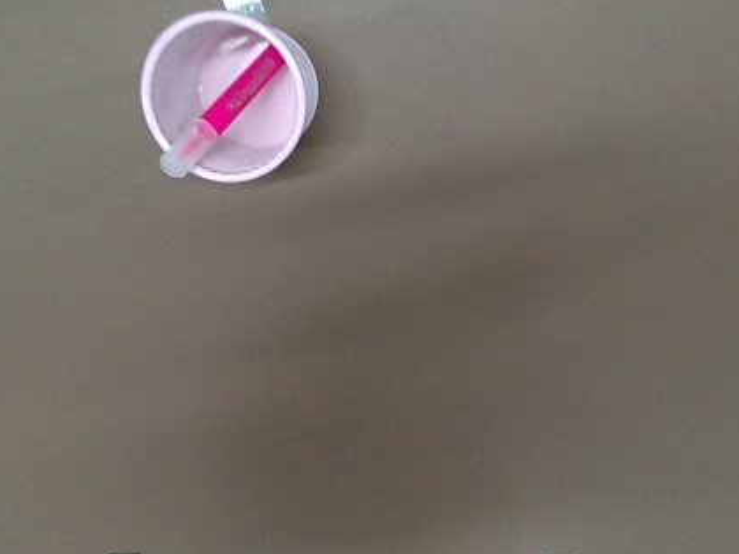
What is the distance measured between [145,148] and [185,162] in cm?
12.0

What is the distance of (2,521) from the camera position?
58.6 centimetres

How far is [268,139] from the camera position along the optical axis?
46.9 centimetres

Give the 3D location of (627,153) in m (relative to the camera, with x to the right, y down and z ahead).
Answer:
(0.180, -0.086, 0.473)

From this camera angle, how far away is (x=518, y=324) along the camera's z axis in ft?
1.687

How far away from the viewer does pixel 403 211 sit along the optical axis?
492mm

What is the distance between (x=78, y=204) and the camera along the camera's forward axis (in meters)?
0.499

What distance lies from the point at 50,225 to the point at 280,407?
0.714ft

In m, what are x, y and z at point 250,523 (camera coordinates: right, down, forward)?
(-0.102, 0.212, 0.577)

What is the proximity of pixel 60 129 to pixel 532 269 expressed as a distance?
0.348m

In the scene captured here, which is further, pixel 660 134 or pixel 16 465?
pixel 16 465

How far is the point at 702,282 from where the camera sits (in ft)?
1.637

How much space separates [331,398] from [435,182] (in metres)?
0.188

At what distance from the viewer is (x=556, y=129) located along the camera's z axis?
470mm

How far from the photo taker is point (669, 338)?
0.513 m

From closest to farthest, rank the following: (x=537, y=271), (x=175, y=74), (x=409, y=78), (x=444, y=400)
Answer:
(x=175, y=74), (x=409, y=78), (x=537, y=271), (x=444, y=400)

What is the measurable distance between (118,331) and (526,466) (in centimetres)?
34.3

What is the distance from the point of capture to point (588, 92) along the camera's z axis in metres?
0.463

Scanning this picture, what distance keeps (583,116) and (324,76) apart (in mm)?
178

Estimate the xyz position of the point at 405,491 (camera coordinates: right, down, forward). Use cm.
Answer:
(3.0, 18.0, 56.2)

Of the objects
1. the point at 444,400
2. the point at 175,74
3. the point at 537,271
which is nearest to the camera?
the point at 175,74

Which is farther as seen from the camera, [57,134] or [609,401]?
[609,401]

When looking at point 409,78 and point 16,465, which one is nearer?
point 409,78
